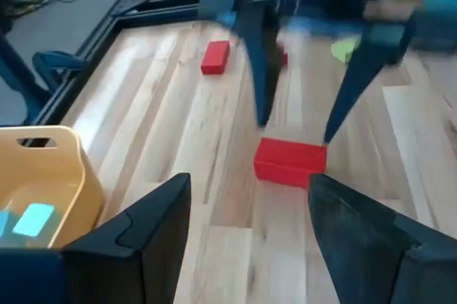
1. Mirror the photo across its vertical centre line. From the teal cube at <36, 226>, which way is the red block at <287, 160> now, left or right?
left
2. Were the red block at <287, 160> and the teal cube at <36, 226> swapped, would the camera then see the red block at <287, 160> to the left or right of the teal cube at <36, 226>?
left
